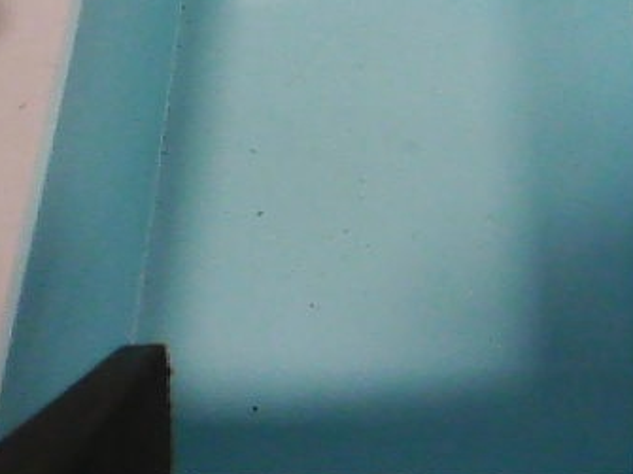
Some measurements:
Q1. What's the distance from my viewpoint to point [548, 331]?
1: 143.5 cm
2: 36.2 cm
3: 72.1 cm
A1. 2

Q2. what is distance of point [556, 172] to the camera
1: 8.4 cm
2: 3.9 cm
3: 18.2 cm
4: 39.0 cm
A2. 4

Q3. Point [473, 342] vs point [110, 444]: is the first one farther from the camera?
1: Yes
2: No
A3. 1

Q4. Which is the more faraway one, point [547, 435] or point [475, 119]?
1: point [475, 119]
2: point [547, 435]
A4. 1

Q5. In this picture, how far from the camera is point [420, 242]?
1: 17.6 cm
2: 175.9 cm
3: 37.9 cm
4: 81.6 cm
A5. 3

